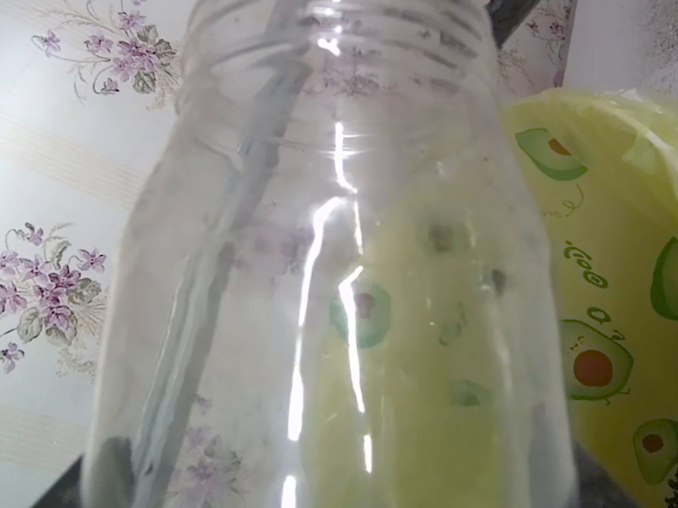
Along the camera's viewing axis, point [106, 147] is 0.512 metres out.
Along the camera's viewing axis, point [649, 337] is 0.367 metres out.
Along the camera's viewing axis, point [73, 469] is 0.082 metres out.
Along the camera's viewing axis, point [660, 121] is 0.223 metres out.
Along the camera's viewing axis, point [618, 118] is 0.221 metres out.
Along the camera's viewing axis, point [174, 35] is 0.539 metres out.
